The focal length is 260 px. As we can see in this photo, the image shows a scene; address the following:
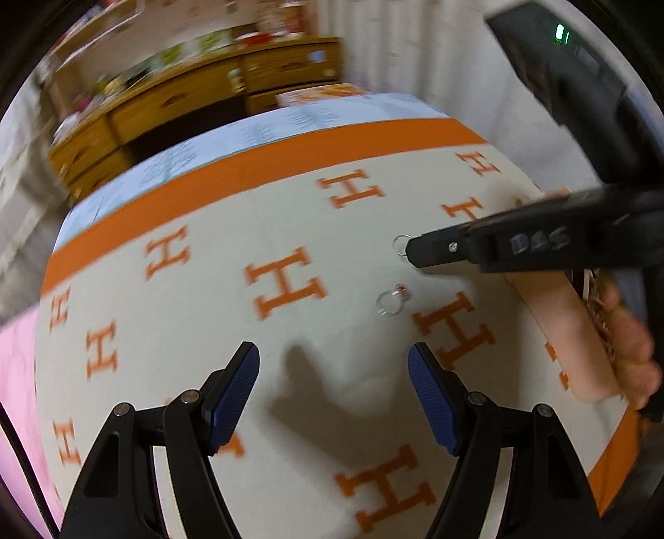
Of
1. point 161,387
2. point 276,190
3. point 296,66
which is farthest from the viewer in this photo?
point 296,66

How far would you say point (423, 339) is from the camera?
5.88 inches

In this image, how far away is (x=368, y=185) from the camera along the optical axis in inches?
8.68

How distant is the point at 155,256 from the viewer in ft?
0.613

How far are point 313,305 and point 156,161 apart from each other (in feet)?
1.082

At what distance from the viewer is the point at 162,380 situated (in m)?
0.136

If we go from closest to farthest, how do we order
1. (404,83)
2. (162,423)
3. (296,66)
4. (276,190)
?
(162,423) → (276,190) → (404,83) → (296,66)

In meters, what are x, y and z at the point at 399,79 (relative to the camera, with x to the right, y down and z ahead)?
(0.194, -0.571, 0.534)

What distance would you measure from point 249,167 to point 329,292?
171mm

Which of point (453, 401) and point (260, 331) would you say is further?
point (260, 331)

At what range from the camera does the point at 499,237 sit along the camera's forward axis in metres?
0.065

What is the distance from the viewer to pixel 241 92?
650 millimetres

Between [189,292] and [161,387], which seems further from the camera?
[189,292]

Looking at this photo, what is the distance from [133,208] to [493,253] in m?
0.332

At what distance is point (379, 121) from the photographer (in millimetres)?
294

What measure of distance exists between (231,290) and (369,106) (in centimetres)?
34.2

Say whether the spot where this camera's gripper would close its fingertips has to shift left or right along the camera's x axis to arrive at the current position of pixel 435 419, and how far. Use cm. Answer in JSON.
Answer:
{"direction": "right", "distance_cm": 3.7}

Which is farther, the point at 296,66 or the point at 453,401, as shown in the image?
the point at 296,66

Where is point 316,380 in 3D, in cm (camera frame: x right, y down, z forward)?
(-0.8, 5.7, 13.9)

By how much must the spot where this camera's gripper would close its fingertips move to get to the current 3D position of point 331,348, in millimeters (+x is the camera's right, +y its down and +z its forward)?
(1, 5, 18)

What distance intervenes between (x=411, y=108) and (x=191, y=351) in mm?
433

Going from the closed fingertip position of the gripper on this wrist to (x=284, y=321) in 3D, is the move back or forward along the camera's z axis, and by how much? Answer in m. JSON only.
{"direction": "forward", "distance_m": 0.027}

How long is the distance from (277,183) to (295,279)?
0.356 feet

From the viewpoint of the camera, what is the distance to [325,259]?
0.592 feet

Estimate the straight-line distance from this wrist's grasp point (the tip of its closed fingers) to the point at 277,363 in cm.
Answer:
3.7

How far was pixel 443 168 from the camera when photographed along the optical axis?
0.238 m

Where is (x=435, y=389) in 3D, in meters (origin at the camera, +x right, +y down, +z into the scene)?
(0.037, 0.038, 0.078)
